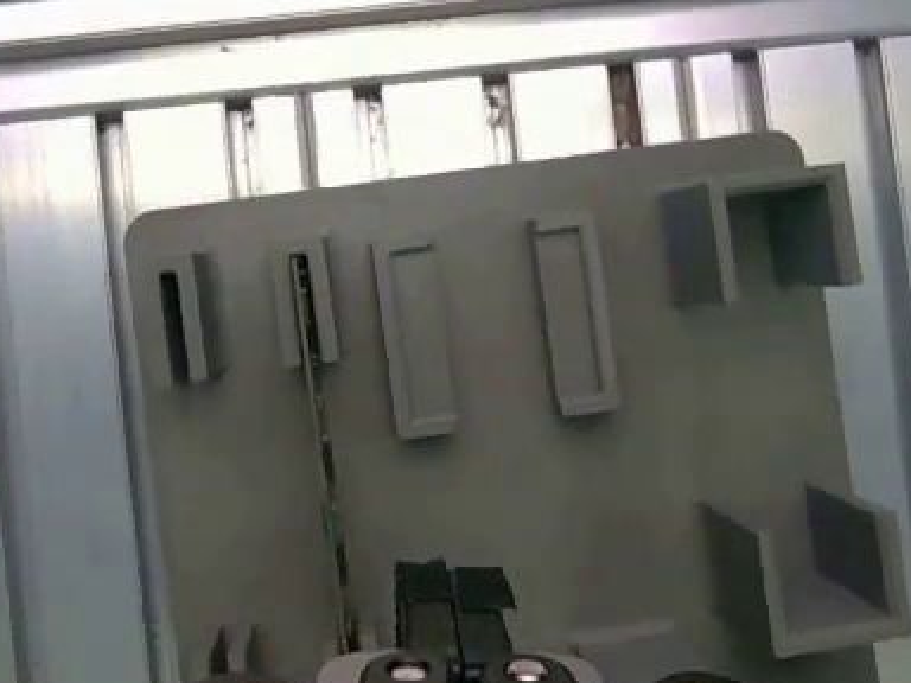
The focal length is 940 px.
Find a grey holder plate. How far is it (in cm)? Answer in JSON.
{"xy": [544, 416], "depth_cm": 28.1}
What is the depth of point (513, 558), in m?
0.278
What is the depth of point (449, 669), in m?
0.121
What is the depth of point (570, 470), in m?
0.280
